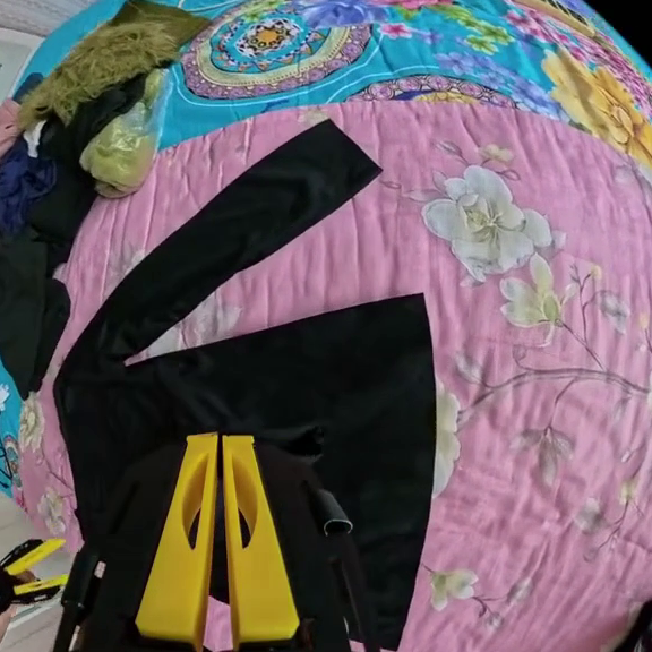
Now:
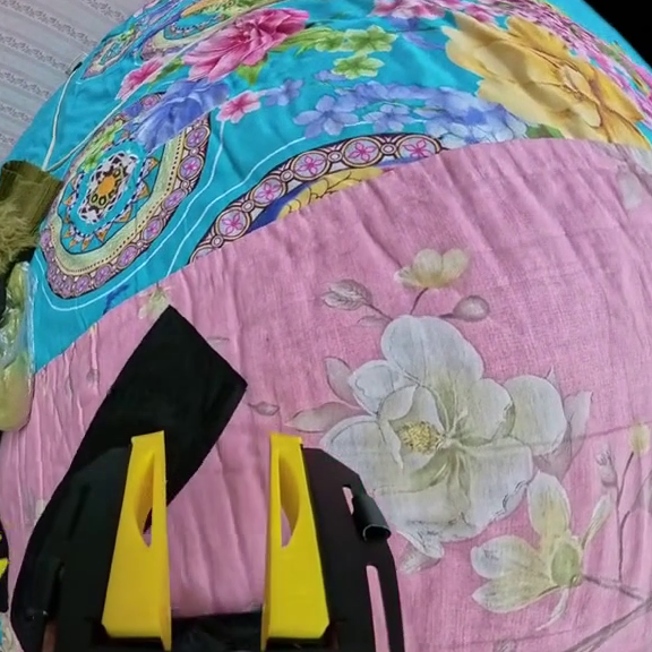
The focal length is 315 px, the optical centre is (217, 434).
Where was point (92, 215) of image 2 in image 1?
[249, 51]
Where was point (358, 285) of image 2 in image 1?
[455, 145]
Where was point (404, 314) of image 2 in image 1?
[477, 165]
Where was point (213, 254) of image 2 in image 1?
[365, 102]
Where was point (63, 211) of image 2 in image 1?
[216, 41]
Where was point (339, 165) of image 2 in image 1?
[455, 90]
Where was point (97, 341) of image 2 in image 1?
[253, 128]
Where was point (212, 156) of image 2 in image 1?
[370, 50]
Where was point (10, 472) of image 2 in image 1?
[98, 236]
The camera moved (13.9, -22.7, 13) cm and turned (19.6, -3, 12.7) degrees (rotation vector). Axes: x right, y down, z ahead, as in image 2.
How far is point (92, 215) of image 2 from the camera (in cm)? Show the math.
Match in image 1: (249, 51)
Lens distortion: too large to triangulate
Depth ≈ 41.1 cm
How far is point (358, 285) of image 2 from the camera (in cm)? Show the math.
Match in image 1: (455, 145)
Lens distortion: too large to triangulate
Depth ≈ 20.1 cm
